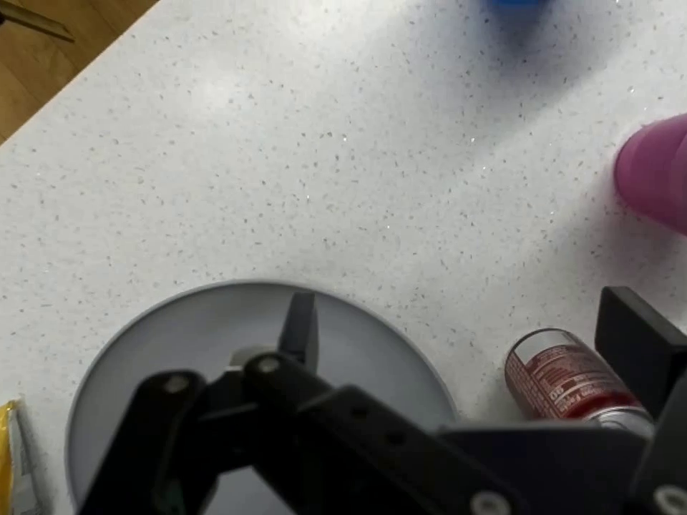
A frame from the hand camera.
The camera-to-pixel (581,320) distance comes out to 335 millimeters.
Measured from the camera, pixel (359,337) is 338 millimeters away.
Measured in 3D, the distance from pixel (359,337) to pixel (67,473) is 214 millimeters.
